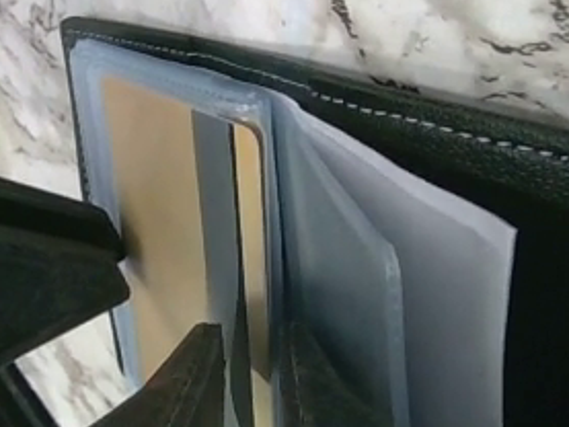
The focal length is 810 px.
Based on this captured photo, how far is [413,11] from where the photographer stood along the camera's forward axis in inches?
4.36

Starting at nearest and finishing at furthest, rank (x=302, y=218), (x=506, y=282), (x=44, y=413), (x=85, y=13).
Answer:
1. (x=506, y=282)
2. (x=302, y=218)
3. (x=85, y=13)
4. (x=44, y=413)

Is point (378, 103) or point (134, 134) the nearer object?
point (378, 103)

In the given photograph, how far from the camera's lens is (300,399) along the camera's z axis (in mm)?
101

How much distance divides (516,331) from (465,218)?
0.055ft

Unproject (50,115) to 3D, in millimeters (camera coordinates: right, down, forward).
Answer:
(-70, -29, 242)

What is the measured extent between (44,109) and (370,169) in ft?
0.507

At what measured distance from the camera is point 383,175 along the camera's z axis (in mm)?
116

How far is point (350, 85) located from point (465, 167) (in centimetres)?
2.5

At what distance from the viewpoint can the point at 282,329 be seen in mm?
137

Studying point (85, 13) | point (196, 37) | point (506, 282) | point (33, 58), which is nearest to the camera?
point (506, 282)

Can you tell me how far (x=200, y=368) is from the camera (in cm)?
11.5

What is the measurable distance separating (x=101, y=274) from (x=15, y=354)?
2.5 centimetres

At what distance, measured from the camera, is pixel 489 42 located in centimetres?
10.2

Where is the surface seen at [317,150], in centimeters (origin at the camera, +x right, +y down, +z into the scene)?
(0.5, -1.0, 12.8)

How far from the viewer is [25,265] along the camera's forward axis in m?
0.160

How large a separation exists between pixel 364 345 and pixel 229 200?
0.036 metres

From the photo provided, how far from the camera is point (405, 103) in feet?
0.368

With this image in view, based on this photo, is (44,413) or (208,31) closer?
(208,31)

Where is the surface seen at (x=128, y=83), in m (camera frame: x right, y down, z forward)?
(-0.032, -0.027, 0.165)

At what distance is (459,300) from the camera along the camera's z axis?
10.8 cm

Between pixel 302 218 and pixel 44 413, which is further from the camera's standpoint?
pixel 44 413
